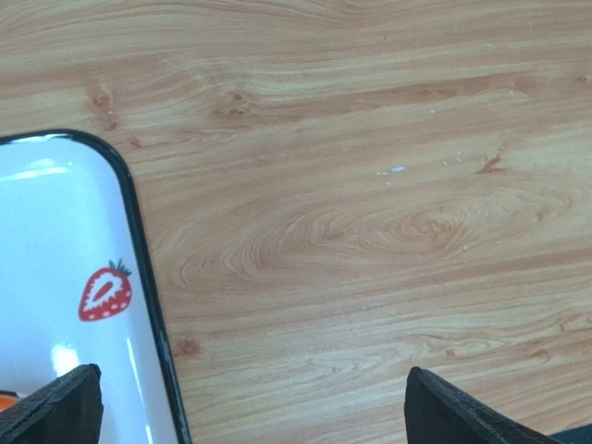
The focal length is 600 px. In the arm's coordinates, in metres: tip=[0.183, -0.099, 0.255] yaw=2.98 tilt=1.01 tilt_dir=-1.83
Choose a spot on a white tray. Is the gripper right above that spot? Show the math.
White tray: at (4, 246)
Spot straight below the gripper: (193, 382)
Offset right in the picture ≈ -0.122 m
Offset up in the picture ≈ 0.082 m
Picture right, in the arm's axes = (cos(yaw), sin(yaw)) = (cos(2.98), sin(2.98)) = (-0.987, 0.161)
Picture up, in the arm's axes = (-sin(yaw), cos(yaw)) = (-0.161, -0.987)
Move = offset right · picture right + offset up · picture up = -0.122 · (-0.987, 0.161) + 0.082 · (-0.161, -0.987) = (0.107, -0.101) m
Goal = tip + move = (0.183, -0.099) + (0.107, -0.101) = (0.290, -0.200) m
Length of the move = √(0.107² + (-0.101)²) = 0.147 m
Lined up (within 0.02 m)? 0.147 ≥ 0.02, so no
